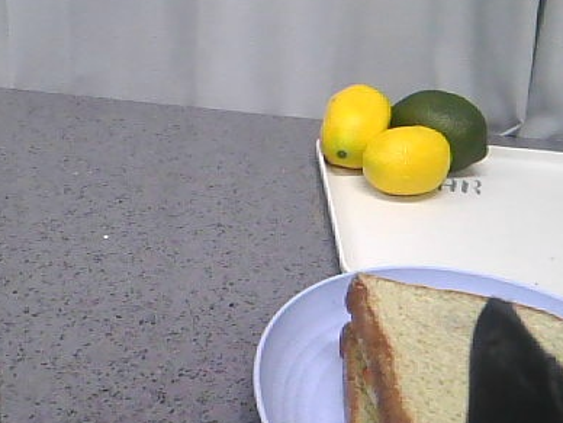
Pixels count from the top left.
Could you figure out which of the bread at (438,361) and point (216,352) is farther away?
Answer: point (216,352)
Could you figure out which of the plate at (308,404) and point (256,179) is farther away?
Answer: point (256,179)
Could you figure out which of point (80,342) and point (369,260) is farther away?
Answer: point (369,260)
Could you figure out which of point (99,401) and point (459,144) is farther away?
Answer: point (459,144)
